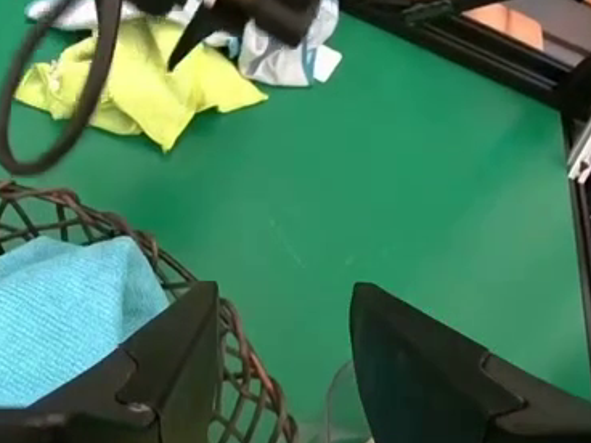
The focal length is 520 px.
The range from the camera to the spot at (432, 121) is 553 mm.
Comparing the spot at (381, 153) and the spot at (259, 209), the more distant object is the spot at (381, 153).
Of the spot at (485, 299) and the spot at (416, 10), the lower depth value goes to the spot at (485, 299).
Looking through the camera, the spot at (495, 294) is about 463 mm away.
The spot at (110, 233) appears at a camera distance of 247 mm.
